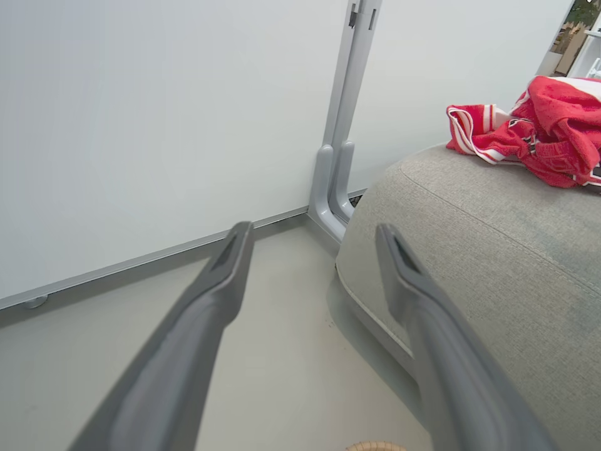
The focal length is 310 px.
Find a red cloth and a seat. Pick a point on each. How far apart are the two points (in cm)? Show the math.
Red cloth: pixel (579, 133), depth ≈ 30.8 cm
Seat: pixel (568, 267), depth ≈ 28.2 cm
Offset in the image plane ≈ 13.9 cm
Depth offset = 30.8 − 28.2 = 2.6 cm
Straight-line distance = √(offset in the image plane² + depth offset²) = √(13.9² + 2.6²) = 14.1 cm
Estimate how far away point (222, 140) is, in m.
0.493
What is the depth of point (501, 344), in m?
0.307
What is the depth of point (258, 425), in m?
0.405
